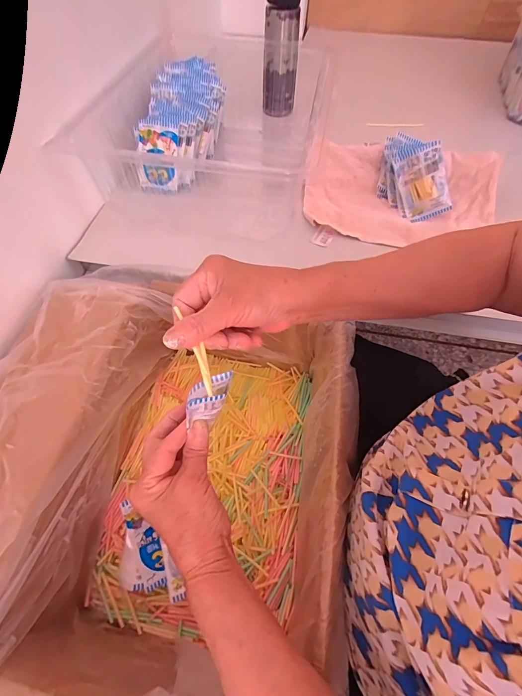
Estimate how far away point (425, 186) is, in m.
0.514
